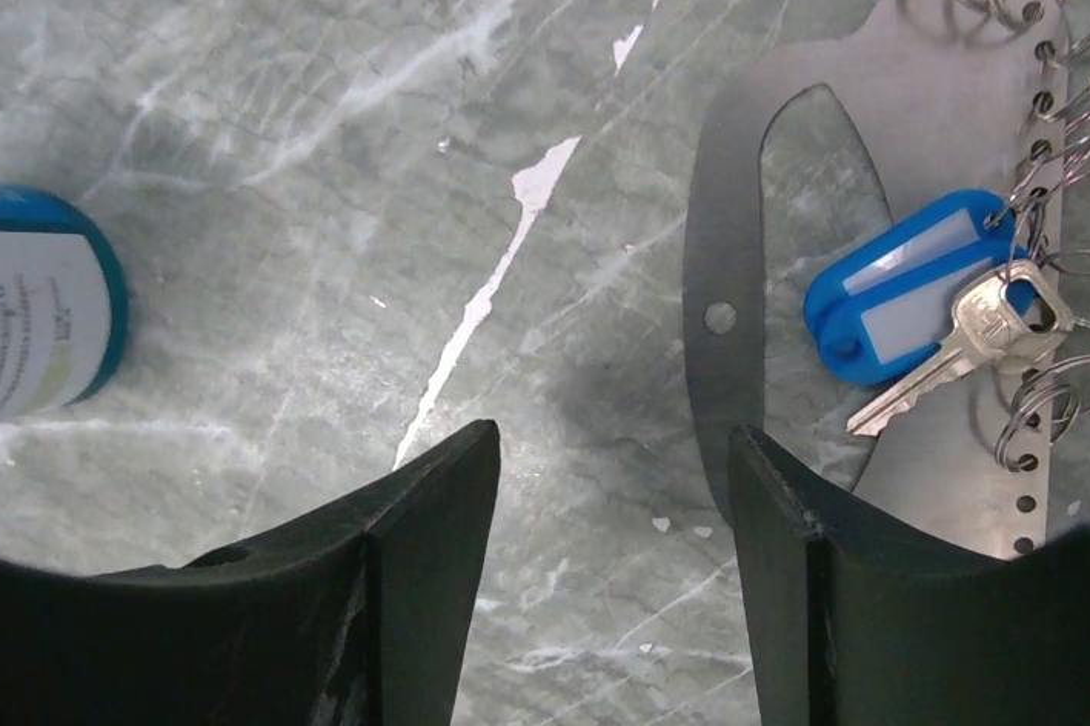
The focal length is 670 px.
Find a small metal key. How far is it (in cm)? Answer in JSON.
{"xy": [992, 337], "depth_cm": 14.6}
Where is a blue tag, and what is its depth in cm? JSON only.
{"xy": [878, 302], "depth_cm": 14.6}
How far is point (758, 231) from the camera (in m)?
0.157
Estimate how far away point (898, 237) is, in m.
0.145
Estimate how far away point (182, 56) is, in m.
0.175
